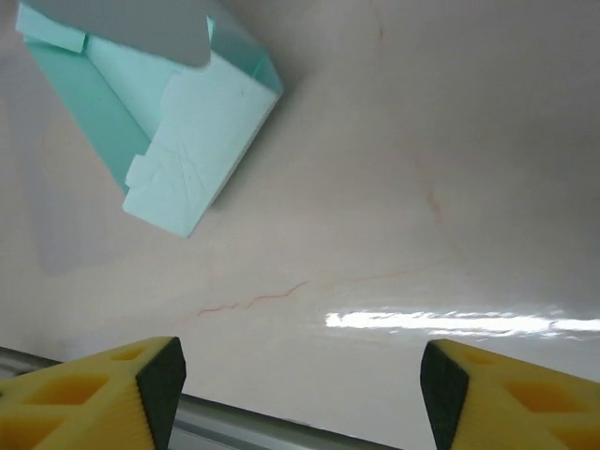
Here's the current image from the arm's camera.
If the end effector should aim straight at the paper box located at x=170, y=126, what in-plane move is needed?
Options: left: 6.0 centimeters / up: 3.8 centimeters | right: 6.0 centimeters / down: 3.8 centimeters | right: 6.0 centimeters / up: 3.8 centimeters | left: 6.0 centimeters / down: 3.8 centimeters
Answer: left: 6.0 centimeters / up: 3.8 centimeters
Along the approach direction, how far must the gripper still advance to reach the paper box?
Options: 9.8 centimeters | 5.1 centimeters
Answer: 9.8 centimeters
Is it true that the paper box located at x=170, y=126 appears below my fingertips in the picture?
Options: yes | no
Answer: no
